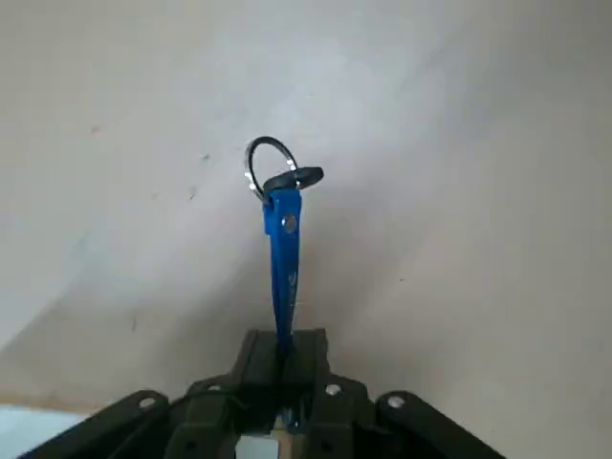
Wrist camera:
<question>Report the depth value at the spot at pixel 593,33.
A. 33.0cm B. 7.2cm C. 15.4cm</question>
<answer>A</answer>
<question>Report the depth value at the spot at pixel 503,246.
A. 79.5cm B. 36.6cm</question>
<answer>B</answer>
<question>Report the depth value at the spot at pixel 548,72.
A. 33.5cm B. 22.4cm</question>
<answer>A</answer>
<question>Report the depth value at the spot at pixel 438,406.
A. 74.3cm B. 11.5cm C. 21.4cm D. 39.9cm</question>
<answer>D</answer>
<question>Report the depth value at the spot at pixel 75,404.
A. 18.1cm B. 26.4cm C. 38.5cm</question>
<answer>C</answer>
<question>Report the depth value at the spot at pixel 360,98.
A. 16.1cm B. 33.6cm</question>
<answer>B</answer>
